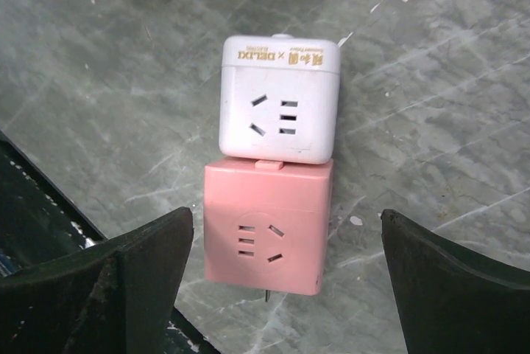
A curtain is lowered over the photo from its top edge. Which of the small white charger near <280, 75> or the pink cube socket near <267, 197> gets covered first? the small white charger
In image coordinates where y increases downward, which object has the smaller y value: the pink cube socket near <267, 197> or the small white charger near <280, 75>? the small white charger
